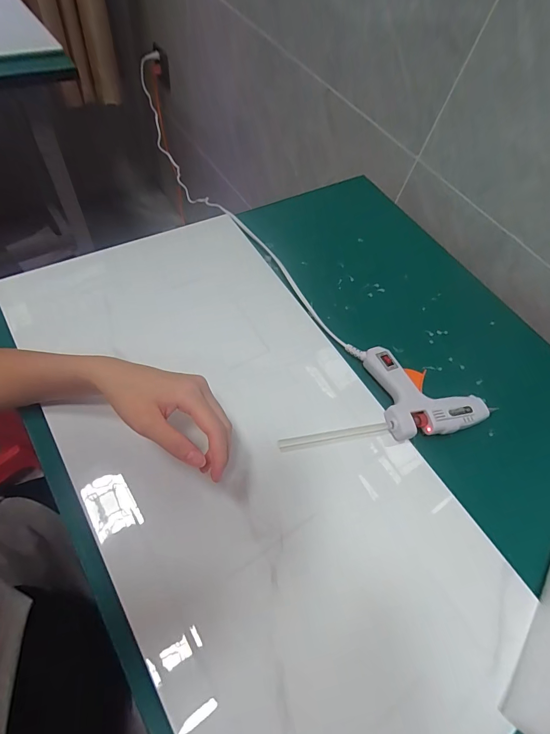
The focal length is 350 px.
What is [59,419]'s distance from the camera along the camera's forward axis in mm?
338

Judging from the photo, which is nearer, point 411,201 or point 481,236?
point 481,236

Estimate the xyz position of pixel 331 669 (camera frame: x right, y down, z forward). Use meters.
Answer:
(0.043, 0.232, 0.273)

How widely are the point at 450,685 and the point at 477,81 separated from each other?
674 mm

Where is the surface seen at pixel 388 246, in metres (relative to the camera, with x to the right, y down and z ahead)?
(0.171, -0.180, 0.533)

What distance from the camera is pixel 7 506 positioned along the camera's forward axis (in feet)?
1.47

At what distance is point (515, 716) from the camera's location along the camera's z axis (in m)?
0.27

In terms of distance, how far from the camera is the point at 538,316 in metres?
0.53

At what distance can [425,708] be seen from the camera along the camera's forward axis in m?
0.27

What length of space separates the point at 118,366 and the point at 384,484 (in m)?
0.26

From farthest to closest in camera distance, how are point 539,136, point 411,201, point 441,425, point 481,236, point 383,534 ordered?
1. point 411,201
2. point 481,236
3. point 539,136
4. point 441,425
5. point 383,534

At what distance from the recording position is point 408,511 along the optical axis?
0.33 metres

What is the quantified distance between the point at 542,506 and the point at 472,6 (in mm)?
604

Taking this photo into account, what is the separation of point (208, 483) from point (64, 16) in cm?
148.0

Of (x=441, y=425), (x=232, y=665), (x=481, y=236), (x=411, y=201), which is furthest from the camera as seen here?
(x=411, y=201)

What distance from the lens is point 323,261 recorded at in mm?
503

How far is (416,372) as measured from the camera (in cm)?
41.2

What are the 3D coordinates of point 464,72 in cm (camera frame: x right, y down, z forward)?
(25.7, -40.0, 48.2)

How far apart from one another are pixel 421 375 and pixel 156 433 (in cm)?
30.1

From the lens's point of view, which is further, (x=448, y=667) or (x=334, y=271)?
(x=334, y=271)

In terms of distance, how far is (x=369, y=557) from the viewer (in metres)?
0.31

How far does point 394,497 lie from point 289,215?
1.317 feet

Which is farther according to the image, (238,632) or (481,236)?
(481,236)
